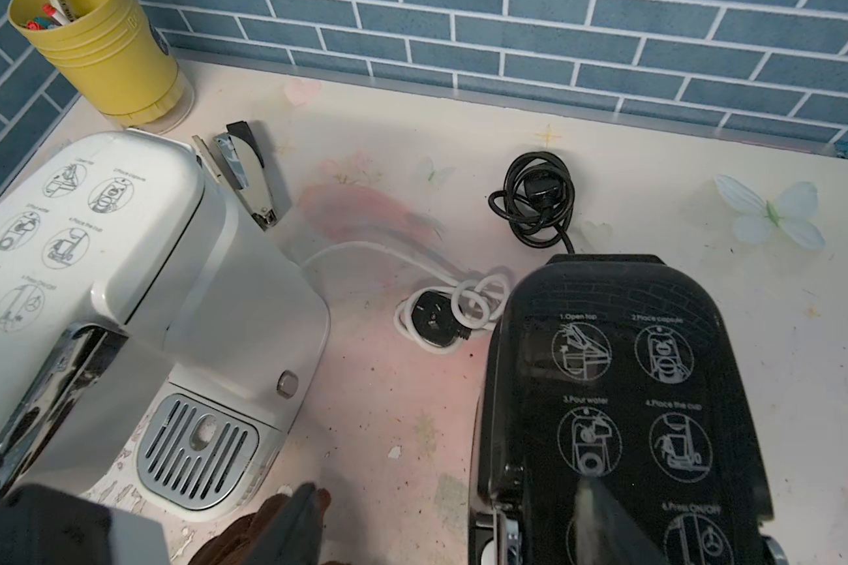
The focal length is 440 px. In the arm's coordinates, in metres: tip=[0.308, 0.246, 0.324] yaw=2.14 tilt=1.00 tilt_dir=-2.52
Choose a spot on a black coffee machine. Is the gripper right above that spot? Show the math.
Black coffee machine: pixel (615, 420)
Where the gripper would land: (469, 520)
Offset right in the picture ≈ 0.061 m
Offset up in the picture ≈ 0.028 m
Picture right, in the arm's axes = (cos(yaw), sin(yaw)) = (cos(2.14), sin(2.14)) = (-0.539, 0.842)
Picture up, in the arm's axes = (-sin(yaw), cos(yaw)) = (-0.842, -0.539)
Move = offset right × picture right + offset up × picture up = 0.061 × (-0.539, 0.842) + 0.028 × (-0.842, -0.539) = (-0.056, 0.036) m
New position = tip + move = (0.308, 0.246) + (-0.056, 0.036) = (0.252, 0.282) m
Length of the move = √((-0.056)² + 0.036²) = 0.067 m
Lined up (within 0.02 m)? 0.067 ≥ 0.02, so no
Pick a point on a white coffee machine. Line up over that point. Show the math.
White coffee machine: pixel (119, 282)
Where the gripper would land: (469, 520)
Offset right in the picture ≈ -0.168 m
Offset up in the picture ≈ 0.091 m
Picture right, in the arm's axes = (cos(yaw), sin(yaw)) = (cos(2.14), sin(2.14)) = (-0.539, 0.842)
Picture up, in the arm's axes = (-sin(yaw), cos(yaw)) = (-0.842, -0.539)
Move = offset right × picture right + offset up × picture up = -0.168 × (-0.539, 0.842) + 0.091 × (-0.842, -0.539) = (0.014, -0.191) m
New position = tip + move = (0.308, 0.246) + (0.014, -0.191) = (0.322, 0.055) m
Length of the move = √(0.014² + (-0.191)²) = 0.192 m
Lined up already (within 0.02 m)? 0.192 ≥ 0.02, so no
